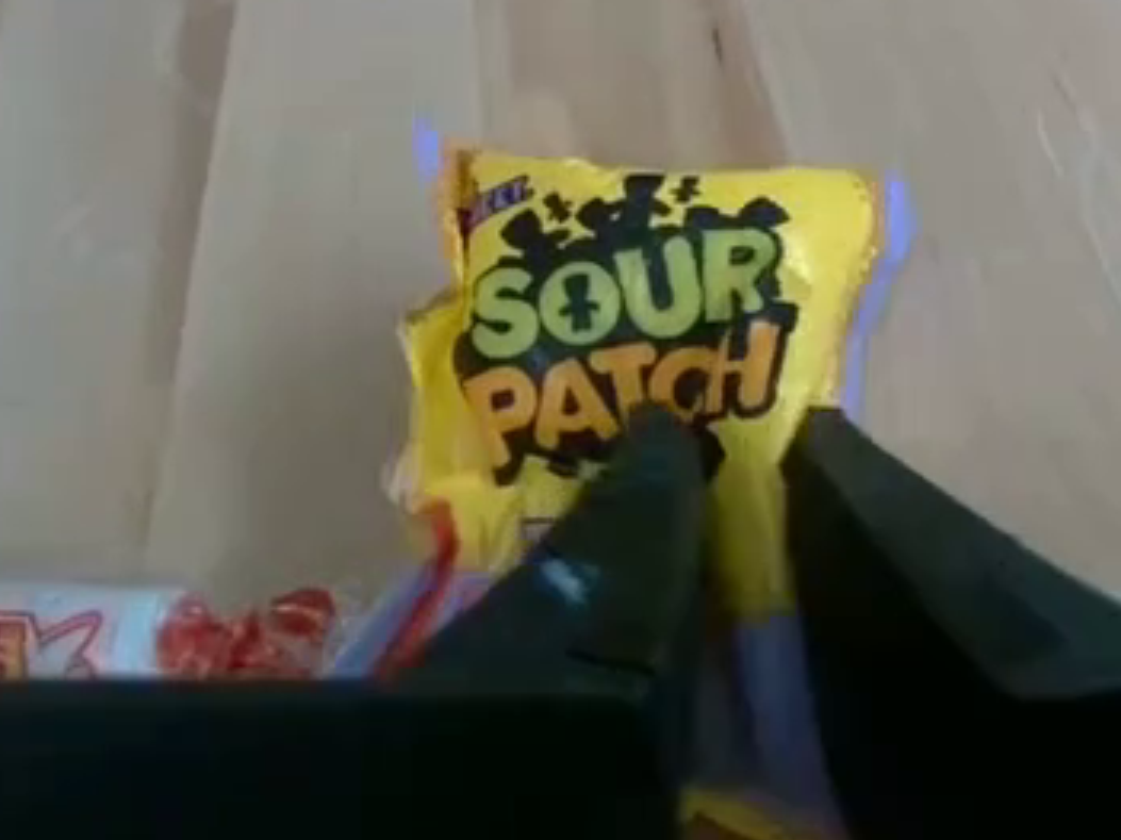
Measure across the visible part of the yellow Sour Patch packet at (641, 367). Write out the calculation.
True size ≈ 4.3 cm
Edges: (407, 324), (831, 402)
Apparent size = √((831 − 407)² + (402 − 324)²) = 431 px
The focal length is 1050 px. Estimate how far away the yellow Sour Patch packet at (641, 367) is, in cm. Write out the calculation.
Distance from the camera = focal length × true size / apparent size = 1050 × 4.3 / 431 = 10.5 cm
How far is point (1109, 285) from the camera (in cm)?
12.0
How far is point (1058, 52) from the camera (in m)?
0.14
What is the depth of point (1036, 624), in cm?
6.4
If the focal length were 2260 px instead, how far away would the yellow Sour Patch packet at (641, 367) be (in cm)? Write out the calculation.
Distance from the camera = focal length × true size / apparent size = 2260 × 4.3 / 431 = 22.5 cm
